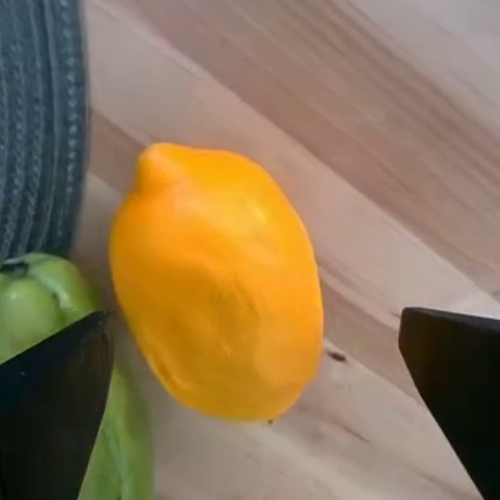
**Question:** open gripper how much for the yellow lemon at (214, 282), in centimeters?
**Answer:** roughly 5.3 cm

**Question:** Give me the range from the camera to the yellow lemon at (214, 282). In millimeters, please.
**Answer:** roughly 108 mm

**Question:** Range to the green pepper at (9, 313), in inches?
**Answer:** roughly 4.4 in

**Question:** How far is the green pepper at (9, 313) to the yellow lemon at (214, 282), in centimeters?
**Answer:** roughly 5.0 cm

